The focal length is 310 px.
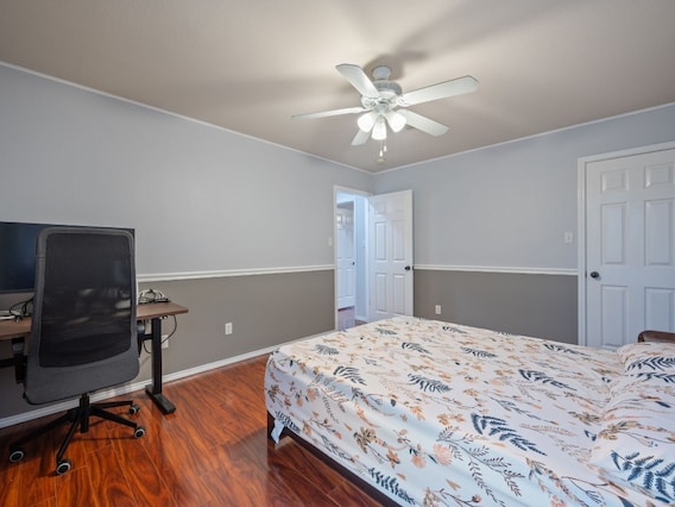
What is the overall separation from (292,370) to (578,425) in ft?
3.95

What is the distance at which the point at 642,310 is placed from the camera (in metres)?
2.75

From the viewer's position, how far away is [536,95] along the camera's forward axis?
2409 millimetres

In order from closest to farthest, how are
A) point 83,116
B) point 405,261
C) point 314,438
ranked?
point 314,438 < point 83,116 < point 405,261

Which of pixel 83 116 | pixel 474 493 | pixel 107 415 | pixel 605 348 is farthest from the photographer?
pixel 605 348

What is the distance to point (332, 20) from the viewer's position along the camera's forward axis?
163cm

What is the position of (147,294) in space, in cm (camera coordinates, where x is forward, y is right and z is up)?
(256, -156, -34)

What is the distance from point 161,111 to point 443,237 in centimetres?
335

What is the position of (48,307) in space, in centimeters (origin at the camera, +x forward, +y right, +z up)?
(152, -141, -26)

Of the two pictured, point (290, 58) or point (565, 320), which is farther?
point (565, 320)

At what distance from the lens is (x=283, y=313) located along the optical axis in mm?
3601

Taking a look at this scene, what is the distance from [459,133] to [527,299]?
6.28ft

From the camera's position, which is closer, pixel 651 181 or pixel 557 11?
pixel 557 11

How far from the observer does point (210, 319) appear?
2979 mm

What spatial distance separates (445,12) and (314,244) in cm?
274

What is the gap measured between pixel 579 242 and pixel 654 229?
53 centimetres

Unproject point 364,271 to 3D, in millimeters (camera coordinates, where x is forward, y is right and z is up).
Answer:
(5367, 467, -320)

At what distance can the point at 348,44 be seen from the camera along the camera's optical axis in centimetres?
180

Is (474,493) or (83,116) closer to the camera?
(474,493)

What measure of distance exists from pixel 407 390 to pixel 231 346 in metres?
2.32

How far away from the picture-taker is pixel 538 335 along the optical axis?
326 centimetres

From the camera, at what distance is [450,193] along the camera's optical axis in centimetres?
393

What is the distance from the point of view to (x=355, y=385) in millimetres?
1357
